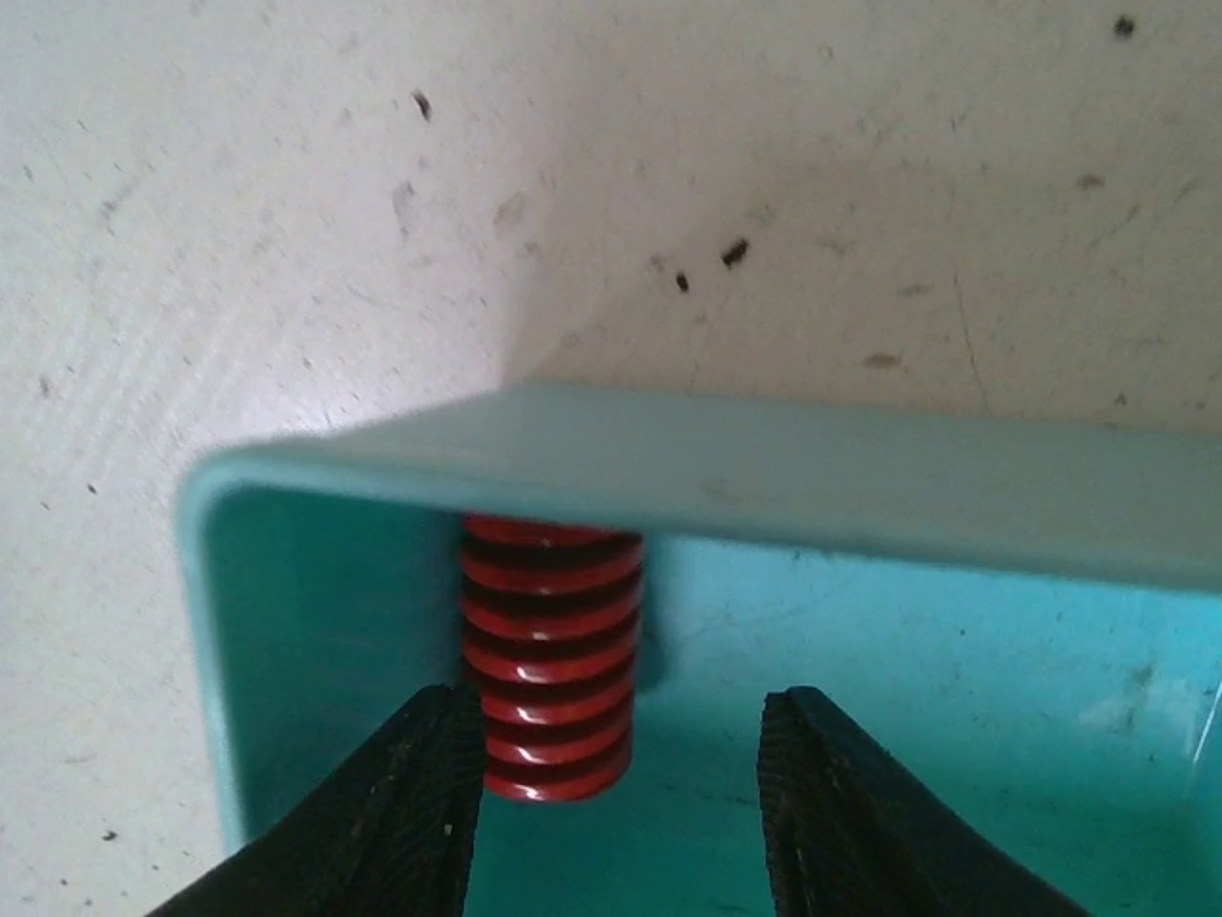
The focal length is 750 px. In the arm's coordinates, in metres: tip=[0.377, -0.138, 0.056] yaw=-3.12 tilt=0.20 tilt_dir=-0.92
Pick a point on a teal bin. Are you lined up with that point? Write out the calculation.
Teal bin: at (995, 587)
Spot straight below the gripper: (652, 616)
Gap right in the image ≈ 0.058 m
Gap up in the image ≈ 0.004 m
Image right, in the arm's axes = (cos(yaw), sin(yaw)) = (cos(-3.12), sin(-3.12)) = (-1.000, -0.022)
Image up, in the arm's axes = (-sin(yaw), cos(yaw)) = (0.022, -1.000)
Move = gap right · image right + gap up · image up = 0.058 · (-1.000, -0.022) + 0.004 · (0.022, -1.000) = (-0.058, -0.005) m
New position = tip + move = (0.377, -0.138) + (-0.058, -0.005) = (0.319, -0.143) m
Length of the move = √((-0.058)² + (-0.005)²) = 0.058 m
Lined up (within 0.02 m)? 0.058 ≥ 0.02, so no
